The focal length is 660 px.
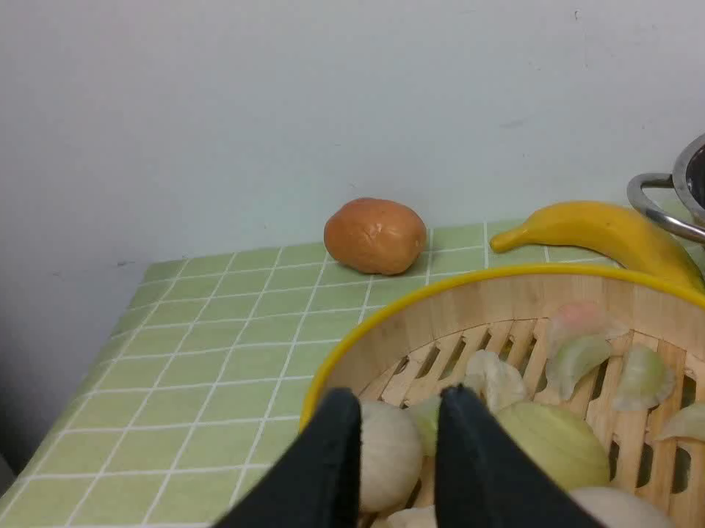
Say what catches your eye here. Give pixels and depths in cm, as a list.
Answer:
- steamer (645, 316): 38.7 cm

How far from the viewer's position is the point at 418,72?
52.8 centimetres

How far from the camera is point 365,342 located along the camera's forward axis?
0.394 meters

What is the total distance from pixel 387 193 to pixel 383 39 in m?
0.131

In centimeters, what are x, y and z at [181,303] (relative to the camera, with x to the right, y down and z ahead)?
(-14.5, 3.4, 57.3)

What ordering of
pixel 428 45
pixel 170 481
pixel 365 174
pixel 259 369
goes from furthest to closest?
pixel 365 174, pixel 428 45, pixel 259 369, pixel 170 481

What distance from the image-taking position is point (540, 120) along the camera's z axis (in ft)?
1.751

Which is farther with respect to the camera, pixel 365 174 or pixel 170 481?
pixel 365 174

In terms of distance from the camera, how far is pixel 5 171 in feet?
2.058

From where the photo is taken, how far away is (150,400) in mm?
462

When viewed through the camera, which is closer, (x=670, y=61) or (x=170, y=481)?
(x=170, y=481)

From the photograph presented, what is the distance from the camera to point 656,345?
0.381 meters

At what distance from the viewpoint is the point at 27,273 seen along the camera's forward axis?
68.7cm

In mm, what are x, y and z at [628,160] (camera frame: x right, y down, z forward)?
(228, -85, 540)

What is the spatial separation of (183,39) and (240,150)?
9.9cm

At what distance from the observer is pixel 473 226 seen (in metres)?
0.581

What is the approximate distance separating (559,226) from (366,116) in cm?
18.1

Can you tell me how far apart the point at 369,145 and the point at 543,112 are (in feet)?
0.477
